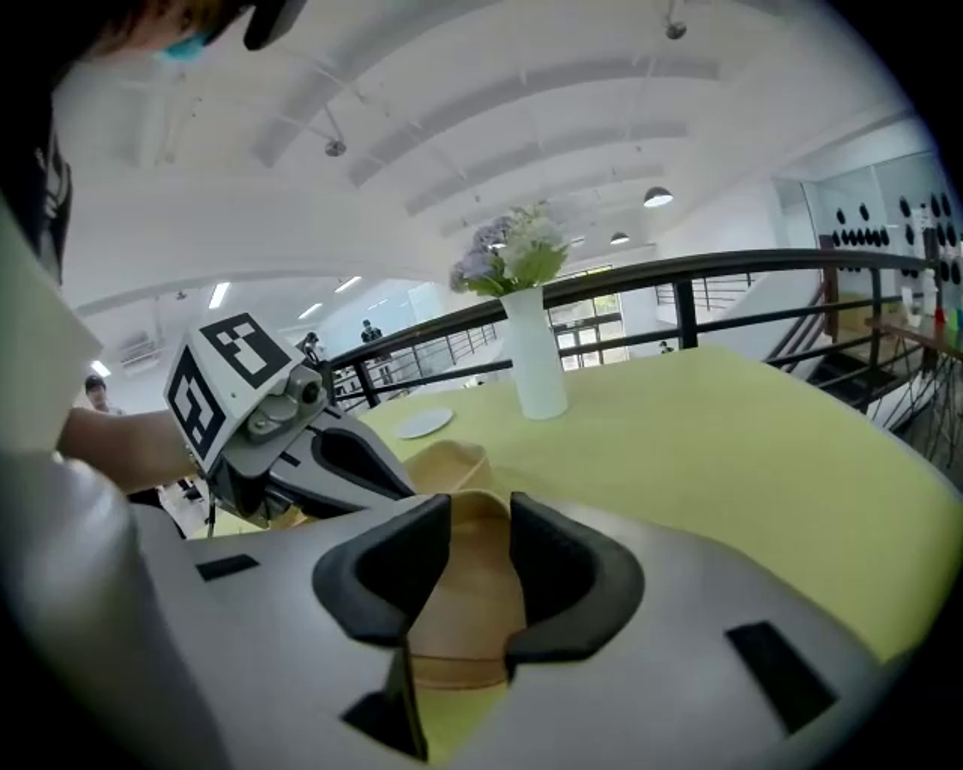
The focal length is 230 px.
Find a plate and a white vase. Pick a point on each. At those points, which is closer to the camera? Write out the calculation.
Plate: at (429, 421), depth ≈ 53.8 cm
White vase: at (536, 367), depth ≈ 40.3 cm
Compare the depths: 40.3 < 53.8
Answer: white vase
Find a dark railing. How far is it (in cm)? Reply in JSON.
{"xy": [369, 354], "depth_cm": 101.6}
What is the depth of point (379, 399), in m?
1.167
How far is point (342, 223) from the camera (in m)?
2.604
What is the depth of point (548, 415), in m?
0.414
